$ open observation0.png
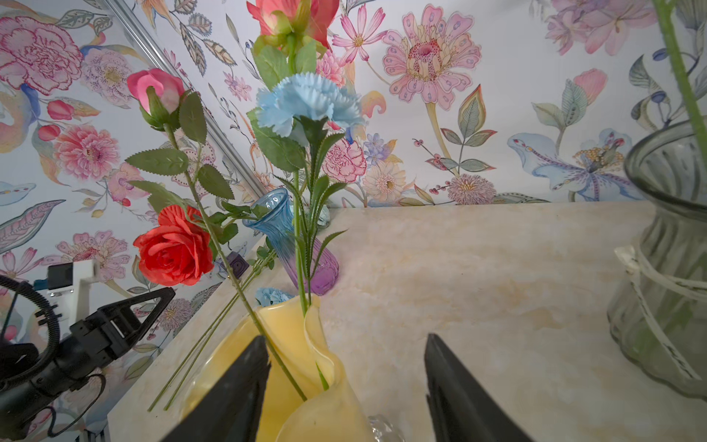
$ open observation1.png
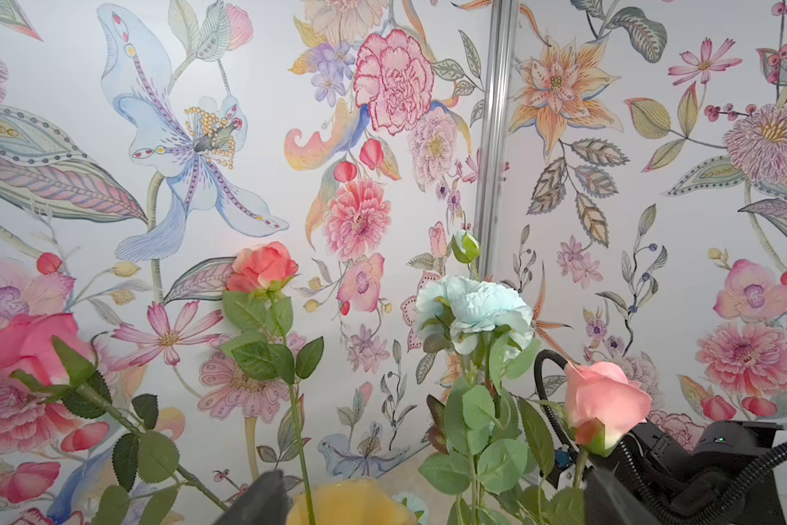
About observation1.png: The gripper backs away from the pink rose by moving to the left.
